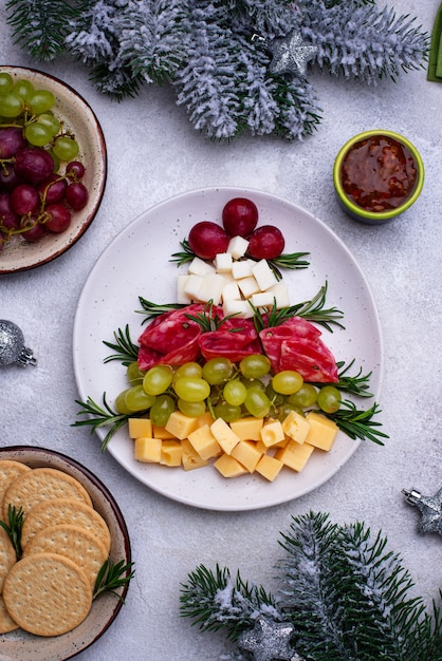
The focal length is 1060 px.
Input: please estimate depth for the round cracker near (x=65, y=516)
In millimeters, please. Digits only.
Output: 799
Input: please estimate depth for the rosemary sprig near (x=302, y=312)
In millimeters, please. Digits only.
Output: 835
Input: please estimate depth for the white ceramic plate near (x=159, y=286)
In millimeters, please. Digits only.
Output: 848
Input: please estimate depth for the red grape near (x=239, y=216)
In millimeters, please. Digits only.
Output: 823
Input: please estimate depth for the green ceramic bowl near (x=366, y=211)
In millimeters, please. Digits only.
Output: 816
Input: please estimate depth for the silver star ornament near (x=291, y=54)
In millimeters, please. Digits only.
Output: 807
